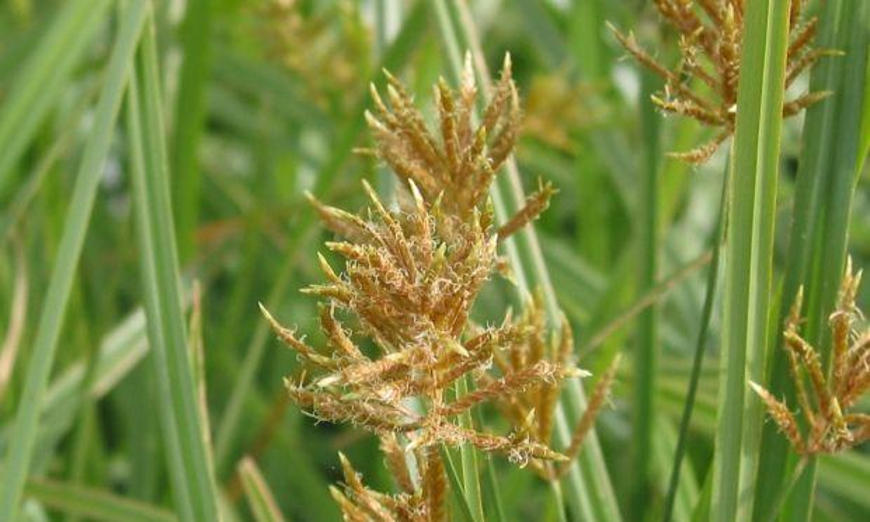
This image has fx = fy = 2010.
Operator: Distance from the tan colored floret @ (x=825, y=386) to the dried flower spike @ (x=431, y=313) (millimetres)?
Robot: 44 millimetres
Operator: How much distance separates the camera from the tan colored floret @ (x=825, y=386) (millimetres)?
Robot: 198 millimetres
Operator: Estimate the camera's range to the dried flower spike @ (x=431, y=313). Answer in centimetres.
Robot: 17.9 centimetres
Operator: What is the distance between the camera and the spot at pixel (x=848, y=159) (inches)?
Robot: 8.6 inches
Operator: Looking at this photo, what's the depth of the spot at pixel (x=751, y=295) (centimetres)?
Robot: 20.7 centimetres
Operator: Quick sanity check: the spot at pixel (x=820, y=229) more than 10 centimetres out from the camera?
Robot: yes
